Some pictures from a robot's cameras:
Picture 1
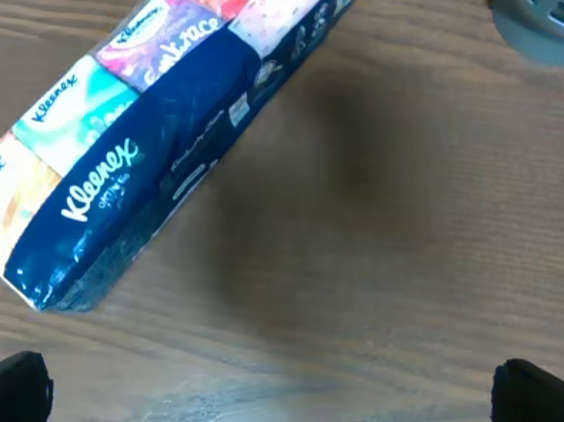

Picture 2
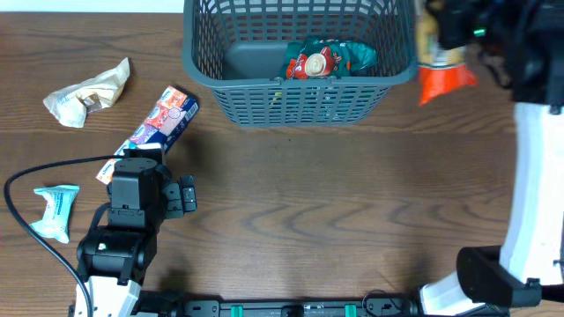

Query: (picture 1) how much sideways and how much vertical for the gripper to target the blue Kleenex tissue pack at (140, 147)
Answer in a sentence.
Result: Move 0.059 metres left and 0.007 metres up to align with the blue Kleenex tissue pack at (140, 147).
